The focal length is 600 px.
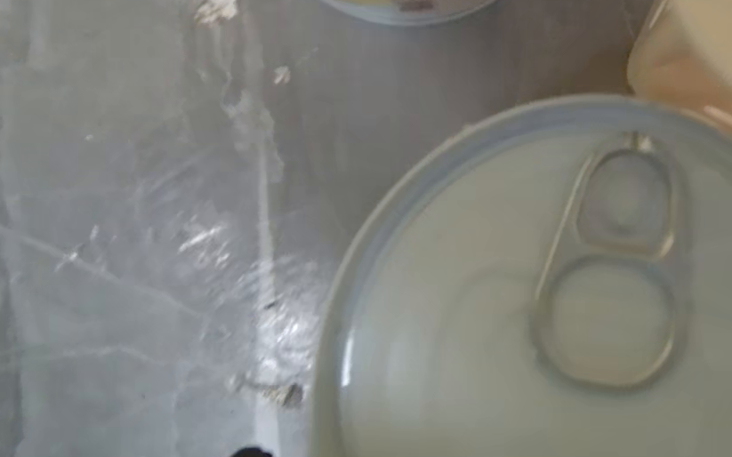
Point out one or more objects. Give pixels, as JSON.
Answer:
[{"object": "white-lidded can", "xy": [590, 378]}]

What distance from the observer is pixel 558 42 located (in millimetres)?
130

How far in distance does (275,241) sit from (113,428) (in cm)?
5.1

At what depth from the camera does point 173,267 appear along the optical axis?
0.15 metres

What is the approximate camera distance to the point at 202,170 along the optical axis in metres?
0.15

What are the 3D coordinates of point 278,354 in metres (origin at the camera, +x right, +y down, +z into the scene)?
(-0.017, 0.026, 0.152)

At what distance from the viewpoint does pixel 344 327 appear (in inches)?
3.39

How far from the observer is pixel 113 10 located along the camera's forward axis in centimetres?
14.9

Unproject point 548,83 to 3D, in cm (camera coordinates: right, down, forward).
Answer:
(4.2, -3.1, 13.2)

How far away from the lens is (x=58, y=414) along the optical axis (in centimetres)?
16.2

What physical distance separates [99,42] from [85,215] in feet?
0.12

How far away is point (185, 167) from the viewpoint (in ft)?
0.49

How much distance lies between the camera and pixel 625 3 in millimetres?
125

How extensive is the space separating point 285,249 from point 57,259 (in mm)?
48
